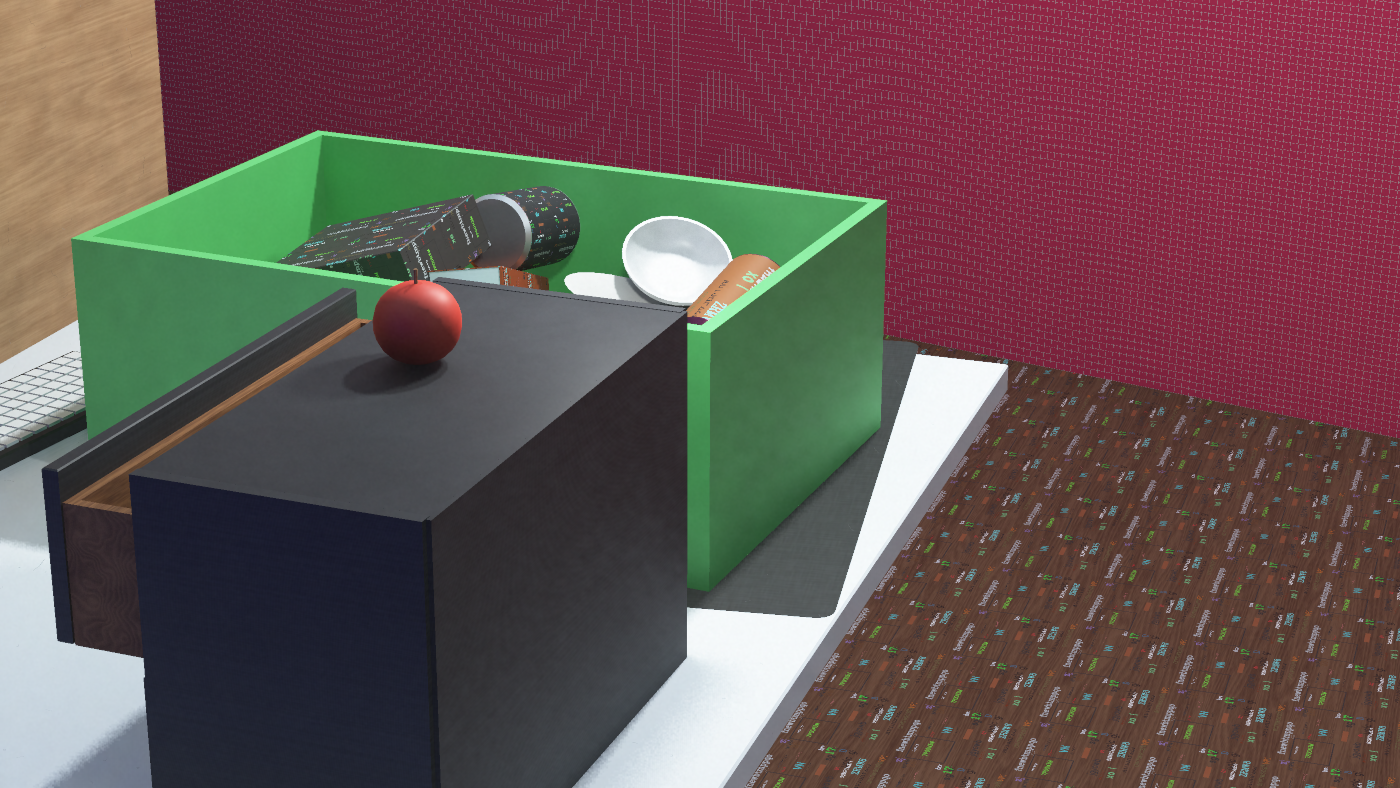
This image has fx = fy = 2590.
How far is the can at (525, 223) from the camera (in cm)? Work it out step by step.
True size: about 7.7 cm
Endpoints: (525, 188), (525, 269)
Size in pixels = 269 - 188 = 81 px
Distance from the camera = focal length * true size / size in pixels = 2590 * 7.7 / 81 = 246.2 cm
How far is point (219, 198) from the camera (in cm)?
240.1
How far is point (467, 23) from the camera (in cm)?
550.6
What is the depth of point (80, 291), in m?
2.239
